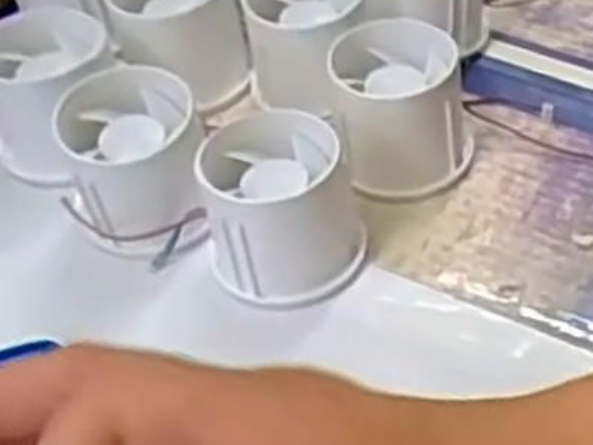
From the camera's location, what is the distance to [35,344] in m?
0.424

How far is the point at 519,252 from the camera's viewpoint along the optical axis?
434 mm

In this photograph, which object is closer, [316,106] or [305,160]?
[305,160]

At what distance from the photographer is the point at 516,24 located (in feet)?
1.732

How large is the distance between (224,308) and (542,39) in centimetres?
20.1

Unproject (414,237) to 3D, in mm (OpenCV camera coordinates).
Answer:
(46, 6, 444)

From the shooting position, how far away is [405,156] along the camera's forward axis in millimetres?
450

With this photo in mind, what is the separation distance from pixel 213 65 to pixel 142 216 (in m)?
0.097

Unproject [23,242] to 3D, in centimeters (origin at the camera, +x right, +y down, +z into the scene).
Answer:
(-10.3, 0.8, 46.9)

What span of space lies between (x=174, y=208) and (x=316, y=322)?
6.8 centimetres

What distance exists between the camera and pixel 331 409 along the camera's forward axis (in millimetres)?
263

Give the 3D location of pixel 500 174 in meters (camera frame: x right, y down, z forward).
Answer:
(0.083, -0.020, 0.465)

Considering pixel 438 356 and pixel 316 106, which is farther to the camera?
pixel 316 106

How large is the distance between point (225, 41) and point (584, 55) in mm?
159

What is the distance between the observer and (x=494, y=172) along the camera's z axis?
1.526 feet

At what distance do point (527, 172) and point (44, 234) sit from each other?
19.2 cm

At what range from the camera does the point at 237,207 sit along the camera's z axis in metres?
0.406

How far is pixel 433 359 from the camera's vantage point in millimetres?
405

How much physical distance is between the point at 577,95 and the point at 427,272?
0.395 feet

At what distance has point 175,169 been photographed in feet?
1.418
